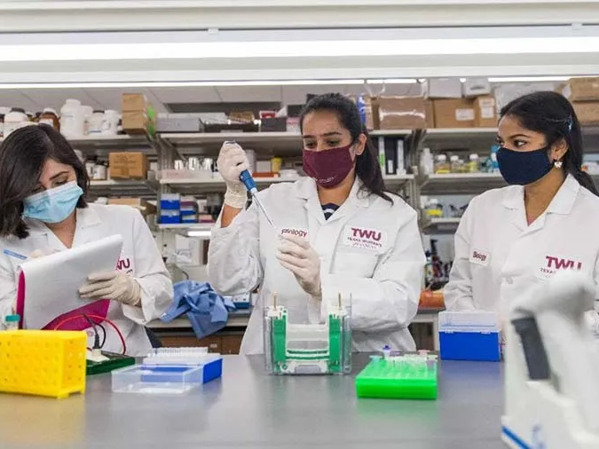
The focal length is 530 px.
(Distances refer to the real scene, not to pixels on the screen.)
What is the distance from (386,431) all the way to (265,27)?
1164 millimetres

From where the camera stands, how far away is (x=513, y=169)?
177 centimetres

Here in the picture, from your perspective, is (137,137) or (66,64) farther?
(137,137)

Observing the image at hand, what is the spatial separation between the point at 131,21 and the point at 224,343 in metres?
2.45

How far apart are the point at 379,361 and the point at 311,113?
101cm

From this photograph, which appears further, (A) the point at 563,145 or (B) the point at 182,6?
(A) the point at 563,145

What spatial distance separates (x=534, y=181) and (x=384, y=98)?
7.56 ft

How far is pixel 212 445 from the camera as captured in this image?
2.02 feet

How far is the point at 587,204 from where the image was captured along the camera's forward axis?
1759 mm

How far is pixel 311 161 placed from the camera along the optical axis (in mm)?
1752

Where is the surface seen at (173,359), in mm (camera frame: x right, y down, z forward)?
(-246, 265, 1043)

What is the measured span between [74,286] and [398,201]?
3.52 feet

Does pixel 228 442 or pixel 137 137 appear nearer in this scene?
pixel 228 442

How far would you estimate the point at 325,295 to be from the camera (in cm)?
134

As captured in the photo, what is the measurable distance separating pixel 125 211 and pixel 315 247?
2.31ft

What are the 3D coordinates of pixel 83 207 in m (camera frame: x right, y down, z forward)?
(-0.74, -0.06, 1.84)

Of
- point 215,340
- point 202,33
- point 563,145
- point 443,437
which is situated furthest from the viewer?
point 215,340

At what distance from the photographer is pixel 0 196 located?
1.61 metres

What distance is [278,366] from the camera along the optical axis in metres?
1.08

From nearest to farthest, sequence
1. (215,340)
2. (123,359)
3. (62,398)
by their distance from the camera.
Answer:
1. (62,398)
2. (123,359)
3. (215,340)

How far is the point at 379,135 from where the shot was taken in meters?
3.96

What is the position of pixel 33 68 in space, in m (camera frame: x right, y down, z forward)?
(-0.83, -0.48, 1.67)

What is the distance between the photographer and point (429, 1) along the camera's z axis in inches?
54.1
